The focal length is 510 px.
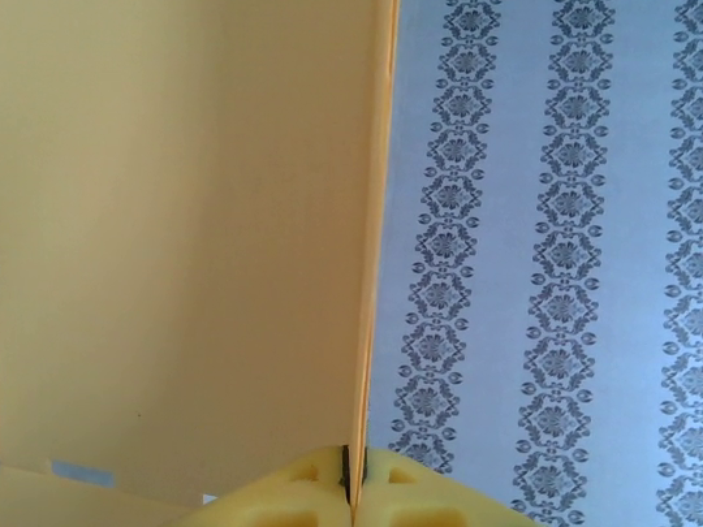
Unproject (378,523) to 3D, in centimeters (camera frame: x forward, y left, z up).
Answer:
(6.4, -0.3, -3.4)

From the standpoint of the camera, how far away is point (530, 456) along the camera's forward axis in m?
0.518

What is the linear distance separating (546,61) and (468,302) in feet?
1.015

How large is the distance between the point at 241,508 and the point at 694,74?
69.3 centimetres

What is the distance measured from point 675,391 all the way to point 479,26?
48.2 cm

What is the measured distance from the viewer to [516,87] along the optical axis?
24.61 inches

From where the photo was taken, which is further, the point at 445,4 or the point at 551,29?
the point at 445,4

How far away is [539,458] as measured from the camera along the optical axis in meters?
0.515

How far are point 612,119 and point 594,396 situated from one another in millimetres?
313

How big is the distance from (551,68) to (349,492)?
65.5cm

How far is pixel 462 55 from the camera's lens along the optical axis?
2.138 ft

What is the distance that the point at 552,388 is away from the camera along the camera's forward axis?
530 millimetres

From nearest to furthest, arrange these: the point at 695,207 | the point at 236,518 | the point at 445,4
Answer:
1. the point at 236,518
2. the point at 695,207
3. the point at 445,4

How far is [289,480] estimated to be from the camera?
3.01 inches

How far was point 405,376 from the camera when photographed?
567 mm

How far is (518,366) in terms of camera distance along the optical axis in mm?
543

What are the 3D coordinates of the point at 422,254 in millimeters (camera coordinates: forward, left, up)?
(599, -82, 10)

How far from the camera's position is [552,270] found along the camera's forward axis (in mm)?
561

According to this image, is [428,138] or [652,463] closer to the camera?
[652,463]

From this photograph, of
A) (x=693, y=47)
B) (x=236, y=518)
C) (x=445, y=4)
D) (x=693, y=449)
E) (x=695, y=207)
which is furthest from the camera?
(x=445, y=4)

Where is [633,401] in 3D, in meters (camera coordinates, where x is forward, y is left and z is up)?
(0.510, -0.285, -0.140)

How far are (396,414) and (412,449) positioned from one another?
0.041 meters

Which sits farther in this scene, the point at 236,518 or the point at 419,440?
the point at 419,440
